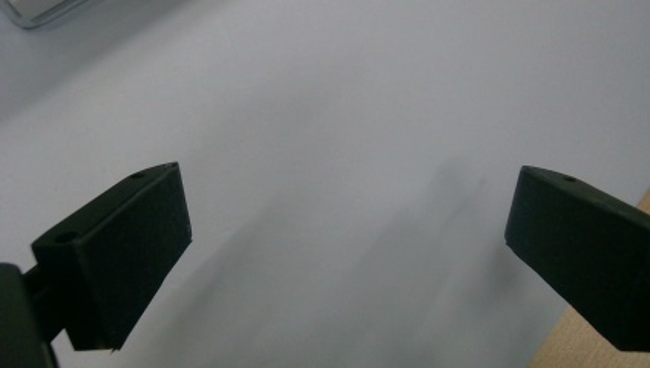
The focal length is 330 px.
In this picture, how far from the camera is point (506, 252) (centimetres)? About 11.6 centimetres.
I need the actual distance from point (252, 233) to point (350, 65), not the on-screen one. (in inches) About 3.4 inches.
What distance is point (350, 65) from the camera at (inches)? About 5.9 inches.
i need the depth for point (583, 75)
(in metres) About 0.146 metres.
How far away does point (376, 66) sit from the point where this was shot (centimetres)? About 15.0 centimetres.
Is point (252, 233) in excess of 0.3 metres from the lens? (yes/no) No.
